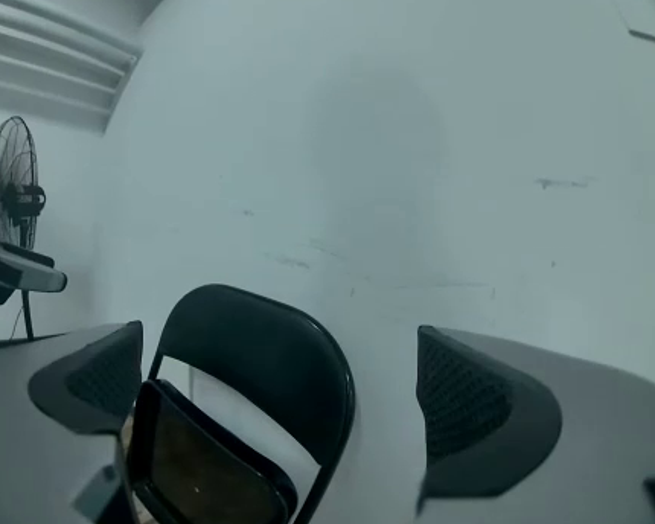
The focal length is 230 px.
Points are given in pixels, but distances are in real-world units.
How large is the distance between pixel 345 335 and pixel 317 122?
353 mm

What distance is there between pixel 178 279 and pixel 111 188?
2.869 ft

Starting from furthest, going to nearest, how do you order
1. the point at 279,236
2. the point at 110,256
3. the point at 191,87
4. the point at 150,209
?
the point at 110,256
the point at 150,209
the point at 191,87
the point at 279,236

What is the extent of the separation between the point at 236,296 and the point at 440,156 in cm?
40.5

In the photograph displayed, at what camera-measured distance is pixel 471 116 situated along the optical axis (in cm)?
26.1

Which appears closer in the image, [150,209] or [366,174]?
[366,174]

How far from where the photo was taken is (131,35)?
2.575ft

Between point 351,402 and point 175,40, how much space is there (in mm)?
1341

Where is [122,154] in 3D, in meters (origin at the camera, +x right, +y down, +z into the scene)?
(-0.989, -0.499, 0.755)

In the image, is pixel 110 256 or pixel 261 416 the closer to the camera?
pixel 261 416

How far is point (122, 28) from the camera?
2.302 feet

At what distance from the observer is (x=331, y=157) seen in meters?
0.348

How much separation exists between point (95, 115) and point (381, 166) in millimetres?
1982

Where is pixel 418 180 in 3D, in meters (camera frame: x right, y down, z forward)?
(0.127, -0.106, 0.301)

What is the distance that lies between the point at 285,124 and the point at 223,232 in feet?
0.862

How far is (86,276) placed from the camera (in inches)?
41.13

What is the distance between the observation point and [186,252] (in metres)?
0.518

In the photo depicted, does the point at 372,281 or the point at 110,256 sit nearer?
the point at 372,281

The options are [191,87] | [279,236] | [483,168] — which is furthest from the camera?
[191,87]

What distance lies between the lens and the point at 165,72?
1.907 feet

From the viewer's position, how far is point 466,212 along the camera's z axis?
281mm

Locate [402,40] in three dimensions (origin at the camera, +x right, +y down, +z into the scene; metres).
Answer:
(0.147, -0.349, 0.275)

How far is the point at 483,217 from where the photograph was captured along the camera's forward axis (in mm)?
273
